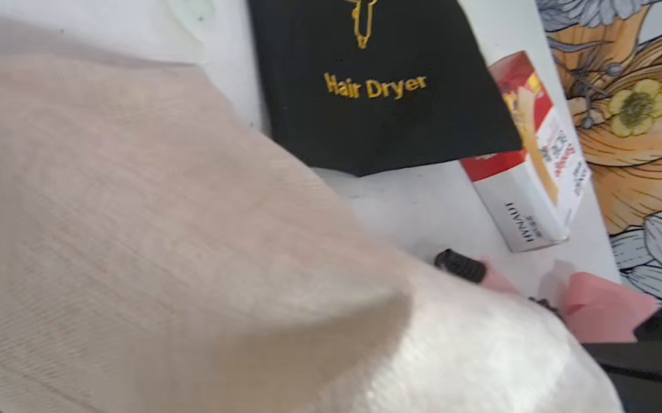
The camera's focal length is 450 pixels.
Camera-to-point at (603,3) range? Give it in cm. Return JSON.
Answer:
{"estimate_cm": 70.2}
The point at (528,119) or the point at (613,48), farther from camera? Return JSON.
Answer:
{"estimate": "point at (613,48)"}
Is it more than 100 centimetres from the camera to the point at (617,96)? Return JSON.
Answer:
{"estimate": false}
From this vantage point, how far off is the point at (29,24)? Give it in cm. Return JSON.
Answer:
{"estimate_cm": 19.9}
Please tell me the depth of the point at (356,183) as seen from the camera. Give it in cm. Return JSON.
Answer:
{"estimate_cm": 33.1}
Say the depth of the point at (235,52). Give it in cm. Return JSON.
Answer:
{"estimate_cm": 28.6}
